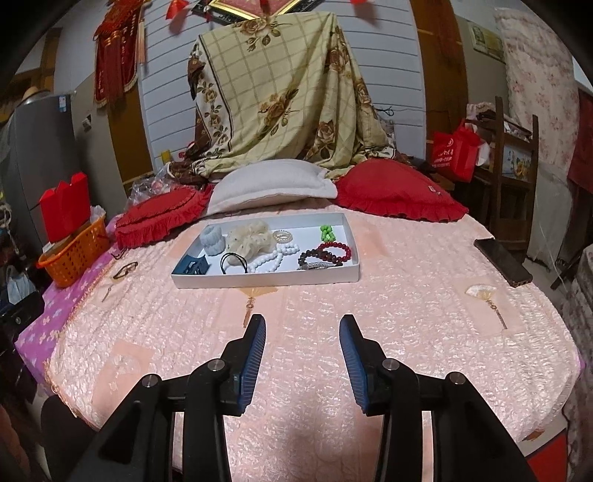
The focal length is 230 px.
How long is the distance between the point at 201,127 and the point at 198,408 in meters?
1.29

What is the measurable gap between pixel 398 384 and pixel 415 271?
346mm

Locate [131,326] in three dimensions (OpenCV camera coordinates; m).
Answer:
(-0.296, 0.112, 0.315)

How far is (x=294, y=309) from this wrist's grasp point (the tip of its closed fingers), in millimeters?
201

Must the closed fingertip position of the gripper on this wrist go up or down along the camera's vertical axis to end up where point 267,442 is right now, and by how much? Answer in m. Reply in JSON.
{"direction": "down", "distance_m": 0.142}

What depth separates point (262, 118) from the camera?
966mm

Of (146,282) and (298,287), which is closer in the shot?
(298,287)

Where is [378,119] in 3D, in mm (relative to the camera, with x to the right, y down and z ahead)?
(450, -806, 1039)

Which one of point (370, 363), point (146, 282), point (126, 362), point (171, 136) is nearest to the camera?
point (370, 363)

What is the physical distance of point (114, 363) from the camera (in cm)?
24.7

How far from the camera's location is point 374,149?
1049mm

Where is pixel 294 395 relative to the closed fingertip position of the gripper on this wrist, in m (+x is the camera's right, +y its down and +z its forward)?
(-0.006, 0.108, 0.090)

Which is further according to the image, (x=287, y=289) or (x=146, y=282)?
(x=146, y=282)

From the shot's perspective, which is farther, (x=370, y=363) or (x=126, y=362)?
(x=126, y=362)

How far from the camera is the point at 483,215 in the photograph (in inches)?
34.65

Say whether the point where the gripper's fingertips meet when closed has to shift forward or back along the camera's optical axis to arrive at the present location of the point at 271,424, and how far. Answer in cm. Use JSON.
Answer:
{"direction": "forward", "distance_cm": 6.2}

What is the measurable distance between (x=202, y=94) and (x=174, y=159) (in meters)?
0.50

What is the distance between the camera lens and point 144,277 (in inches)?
17.06

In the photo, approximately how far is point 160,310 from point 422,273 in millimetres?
464

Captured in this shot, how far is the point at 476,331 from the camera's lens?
0.24 m

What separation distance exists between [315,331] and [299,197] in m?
0.44

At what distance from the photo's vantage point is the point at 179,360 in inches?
10.26

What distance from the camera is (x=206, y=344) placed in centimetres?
28.4

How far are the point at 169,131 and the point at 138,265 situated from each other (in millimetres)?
1127

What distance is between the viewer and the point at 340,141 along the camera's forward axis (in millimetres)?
1026

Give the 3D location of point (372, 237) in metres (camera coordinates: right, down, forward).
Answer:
(0.156, -0.054, 0.465)

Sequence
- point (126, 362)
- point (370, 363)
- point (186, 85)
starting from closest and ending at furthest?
point (370, 363)
point (126, 362)
point (186, 85)
